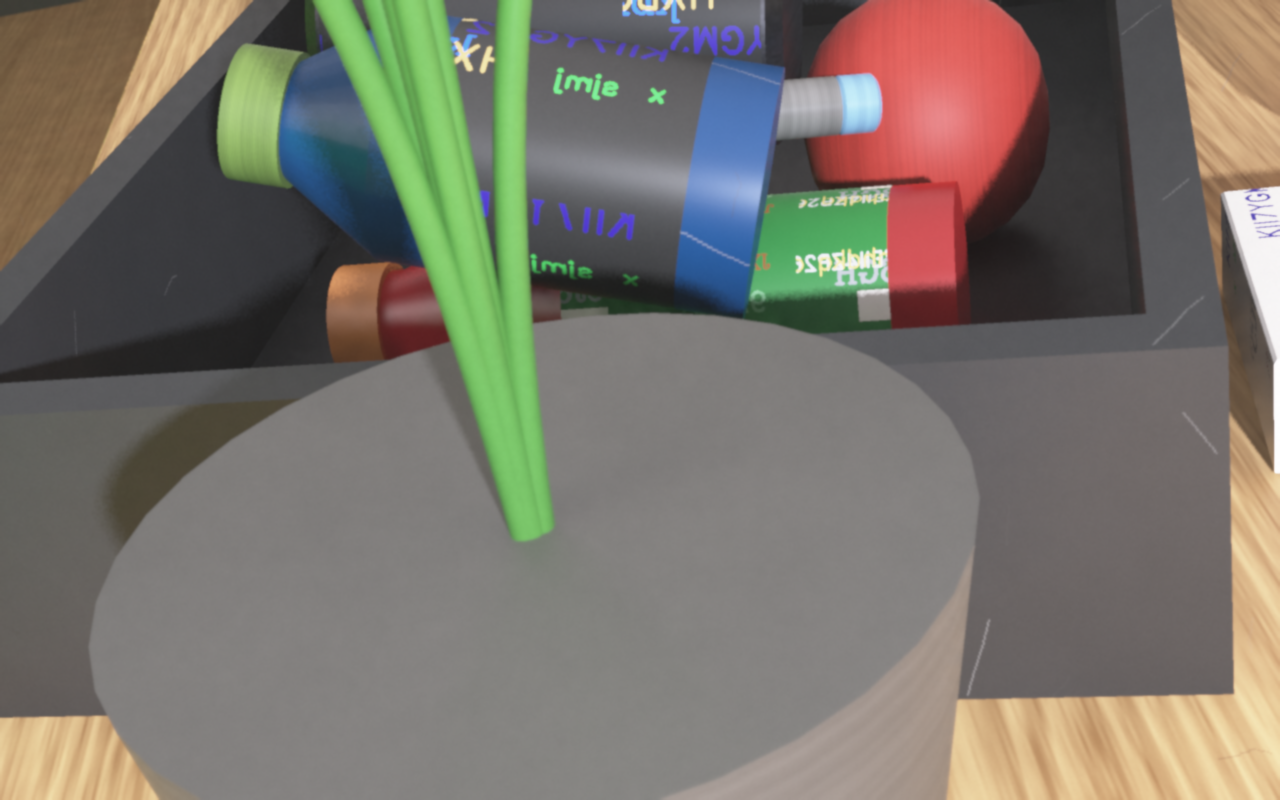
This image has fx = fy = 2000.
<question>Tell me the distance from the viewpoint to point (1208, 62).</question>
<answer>62.9 cm</answer>
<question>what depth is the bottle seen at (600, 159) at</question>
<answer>40.8 cm</answer>
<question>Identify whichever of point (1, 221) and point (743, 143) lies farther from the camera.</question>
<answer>Point (1, 221)</answer>
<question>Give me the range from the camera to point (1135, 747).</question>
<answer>36.6 cm</answer>
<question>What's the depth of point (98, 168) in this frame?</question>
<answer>49.5 cm</answer>
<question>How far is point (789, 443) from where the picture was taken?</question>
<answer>27.3 cm</answer>
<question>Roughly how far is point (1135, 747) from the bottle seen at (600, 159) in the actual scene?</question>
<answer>15.6 cm</answer>
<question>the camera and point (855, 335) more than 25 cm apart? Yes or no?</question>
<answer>Yes</answer>
